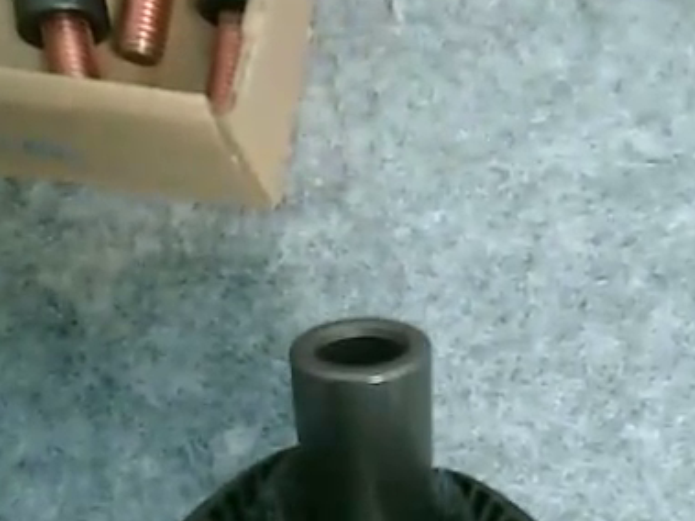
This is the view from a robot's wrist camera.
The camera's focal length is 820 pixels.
How far into the scene is the spot at (565, 235), counting from the camera? Roughly is fine.
=> I'd say 7 inches.
For this image, is the spot at (123, 520) less than 15 inches away from the camera? Yes or no?
=> yes
How far is the spot at (448, 496) from me, looking through this camera? Roughly is fine.
=> 5 inches.
I need to know if the spot at (310, 68) is closer than 5 inches to the camera. Yes or no?
=> no
camera to the spot at (283, 340) distance pls
Roughly is fine.
=> Approximately 7 inches.
